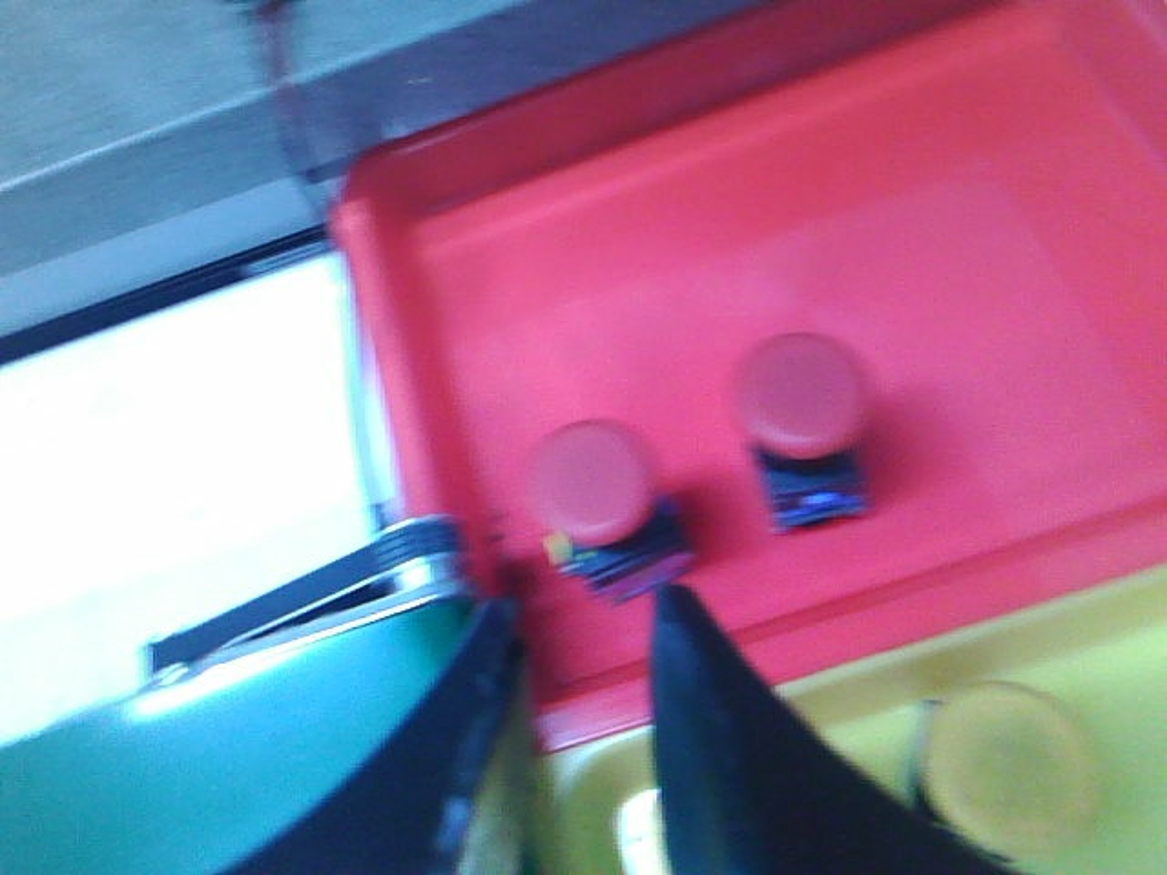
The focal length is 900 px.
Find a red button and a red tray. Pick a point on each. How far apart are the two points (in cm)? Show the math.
Red button: at (593, 491), depth: about 24.9 cm
Red tray: at (941, 199), depth: about 35.2 cm
Offset in the image plane: about 17.3 cm
Depth offset = 35.2 - 24.9 = 10.3 cm
Straight-line distance = sqrt(offset in the image plane^2 + depth offset^2) = sqrt(17.3^2 + 10.3^2) = 20.1 cm
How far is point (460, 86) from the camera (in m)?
0.333
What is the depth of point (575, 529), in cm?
24.7
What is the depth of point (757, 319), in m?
0.347
